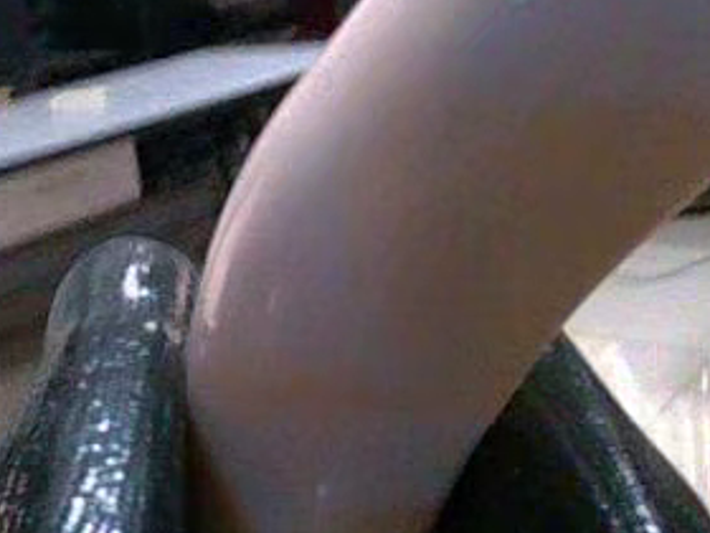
Compute the norm of the vector from the spot at x=297, y=519 to the spot at x=439, y=412. Report lengths in centimetres.
1.3
Quick one: depth of the spot at x=297, y=519? Report lengths in centimetres.
7.0
Along the viewing direction, how far away is the spot at x=330, y=364? Report lengths in centimetres.
6.4
Estimate the true distance between the spot at x=178, y=369 and the spot at x=330, y=364. Report lengths in centimetres.
1.7
Compute the depth of the spot at x=308, y=107 in camera coordinates. Report lengths in centimetres.
6.6
Q: distance between the spot at x=442, y=409 and the spot at x=396, y=440? Report lengths in centimetres.
0.4
How far from the camera would you say the spot at x=396, y=440 is? Report lengths in centimetres.
6.6
Distance of the spot at x=439, y=412 from the lens? Report lengths in centimetres.
6.6
